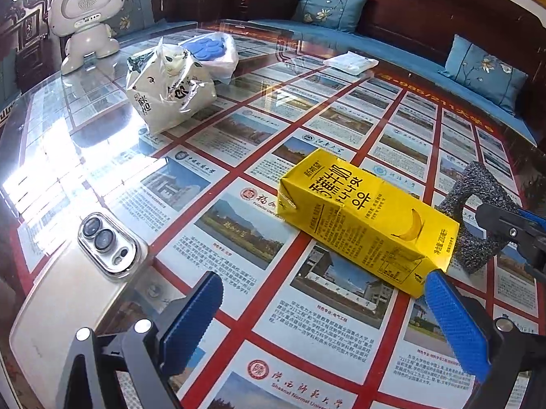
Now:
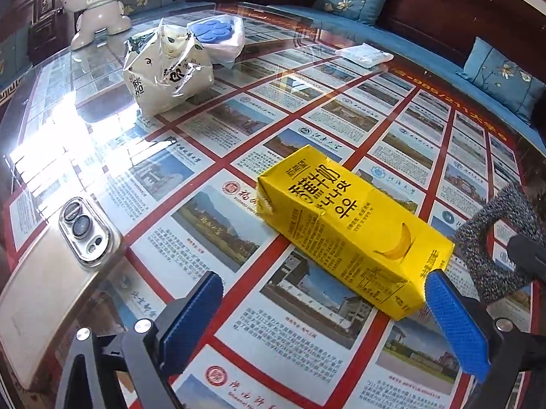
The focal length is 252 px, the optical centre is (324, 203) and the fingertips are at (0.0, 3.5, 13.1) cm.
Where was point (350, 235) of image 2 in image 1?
[369, 222]
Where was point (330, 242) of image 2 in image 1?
[350, 232]
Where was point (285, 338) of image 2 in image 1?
[319, 325]
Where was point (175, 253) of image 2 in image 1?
[203, 258]
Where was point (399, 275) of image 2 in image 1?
[417, 252]
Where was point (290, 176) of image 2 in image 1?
[308, 176]
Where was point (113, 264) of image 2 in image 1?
[140, 273]
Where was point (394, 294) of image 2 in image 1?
[413, 272]
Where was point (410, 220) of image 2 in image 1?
[418, 206]
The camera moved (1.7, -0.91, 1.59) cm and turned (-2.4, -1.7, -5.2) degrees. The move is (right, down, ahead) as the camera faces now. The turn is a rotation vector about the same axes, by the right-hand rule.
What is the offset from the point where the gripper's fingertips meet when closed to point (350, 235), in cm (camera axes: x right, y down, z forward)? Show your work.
In image 1: (369, 222)
Lens distortion: small
Without the rotation = (369, 222) rotated by (2.4, 1.7, 5.2) degrees = (375, 216)
Disparity in x = 375 − 350 = 25 px
Pixels from centre = 375 − 324 = 51 px
Depth = (focal length × move right − pixels from centre × move ahead) ÷ disparity = (252 × 1.7 − 51 × 1.59) ÷ 25 = (428.4 − 81.09) ÷ 25 = 347.31 ÷ 25 = 13.9 cm
Right of the camera = (x − centre x) × depth ÷ focal length = (350 − 324) × 13.9 ÷ 252 = 1.4 cm
Down from the camera = (y − centre y) × depth ÷ focal length = (235 − 203) × 13.9 ÷ 252 = 1.8 cm
From the fingertips = (right, down, depth) − fingertips = (1.4, 1.8, 13.9) − (0.0, 3.5, 13.1) = (1.4, -1.7, 0.8) cm
Between the fingers? maybe
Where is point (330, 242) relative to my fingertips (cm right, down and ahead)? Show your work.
In image 1: (350, 232)
Lens distortion: small
Without the rotation = (350, 232) rotated by (2.4, 1.7, 5.2) degrees = (355, 224)
Disparity in x = 355 − 330 = 25 px
Pixels from centre = 355 − 324 = 31 px
Depth = (focal length × move right − pixels from centre × move ahead) ÷ disparity = (252 × 1.7 − 31 × 1.59) ÷ 25 = (428.4 − 49.29) ÷ 25 = 379.11 ÷ 25 = 15.2 cm
Right of the camera = (x − centre x) × depth ÷ focal length = (330 − 324) × 15.2 ÷ 252 = 0.4 cm
Down from the camera = (y − centre y) × depth ÷ focal length = (242 − 203) × 15.2 ÷ 252 = 2.4 cm
From the fingertips = (right, down, depth) − fingertips = (0.4, 2.4, 15.2) − (0.0, 3.5, 13.1) = (0.4, -1.1, 2.1) cm
Between the fingers? no
